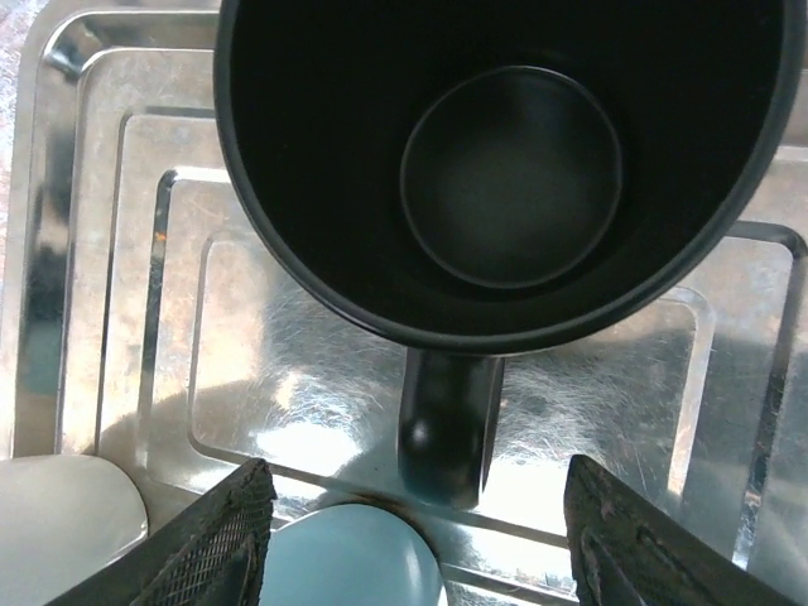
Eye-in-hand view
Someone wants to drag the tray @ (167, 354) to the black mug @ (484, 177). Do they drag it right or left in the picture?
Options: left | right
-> right
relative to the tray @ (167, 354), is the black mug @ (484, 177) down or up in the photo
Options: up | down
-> up
